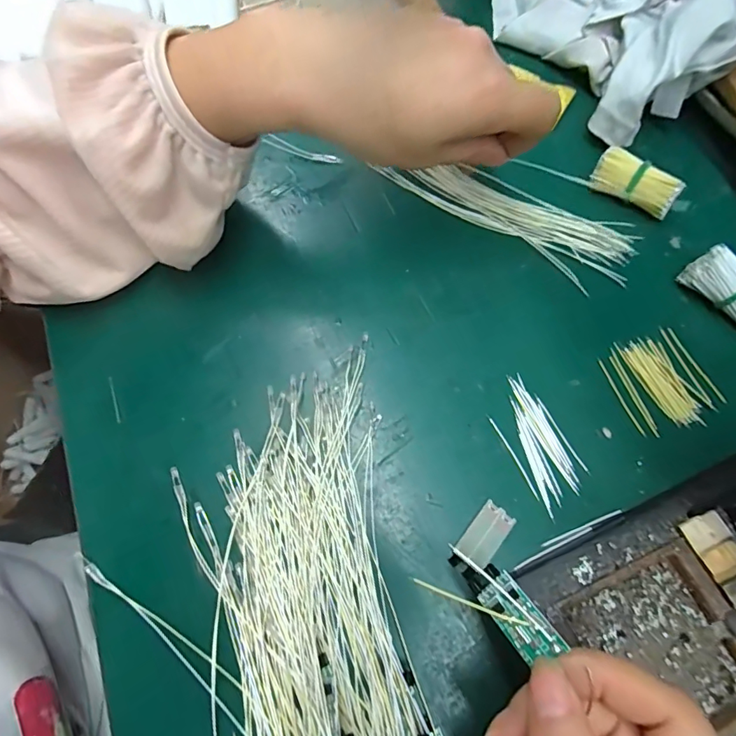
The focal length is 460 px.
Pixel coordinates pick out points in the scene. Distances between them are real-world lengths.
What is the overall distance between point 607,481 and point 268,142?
29.7cm

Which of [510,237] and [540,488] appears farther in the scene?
[510,237]

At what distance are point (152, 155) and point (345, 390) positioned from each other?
0.481ft

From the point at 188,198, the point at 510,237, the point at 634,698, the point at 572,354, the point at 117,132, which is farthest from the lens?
the point at 510,237

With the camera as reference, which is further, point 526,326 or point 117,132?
point 526,326

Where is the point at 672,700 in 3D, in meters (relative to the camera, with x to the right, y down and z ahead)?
(0.094, 0.103, 0.143)

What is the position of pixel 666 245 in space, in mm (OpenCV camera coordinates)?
(187, -76, 287)

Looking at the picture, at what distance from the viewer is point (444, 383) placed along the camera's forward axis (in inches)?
10.15

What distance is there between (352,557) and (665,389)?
0.188 meters

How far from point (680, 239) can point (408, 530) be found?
0.248 metres

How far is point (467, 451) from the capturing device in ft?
0.793

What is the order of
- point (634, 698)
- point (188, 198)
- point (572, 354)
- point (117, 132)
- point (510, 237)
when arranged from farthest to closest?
point (510, 237), point (572, 354), point (188, 198), point (117, 132), point (634, 698)

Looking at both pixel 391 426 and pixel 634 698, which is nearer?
pixel 634 698

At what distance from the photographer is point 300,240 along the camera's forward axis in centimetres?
29.5

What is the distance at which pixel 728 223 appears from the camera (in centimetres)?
30.0

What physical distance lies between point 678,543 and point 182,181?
28.9 centimetres

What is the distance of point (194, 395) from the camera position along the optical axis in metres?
0.255

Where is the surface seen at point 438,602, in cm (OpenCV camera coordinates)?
(3.3, 11.1, 21.7)

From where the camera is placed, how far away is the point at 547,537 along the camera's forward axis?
0.226 m

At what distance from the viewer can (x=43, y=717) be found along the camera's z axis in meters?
0.220

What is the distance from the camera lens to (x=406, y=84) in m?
0.194

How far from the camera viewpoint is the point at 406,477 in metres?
0.237

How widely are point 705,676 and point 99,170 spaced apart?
34.8 cm
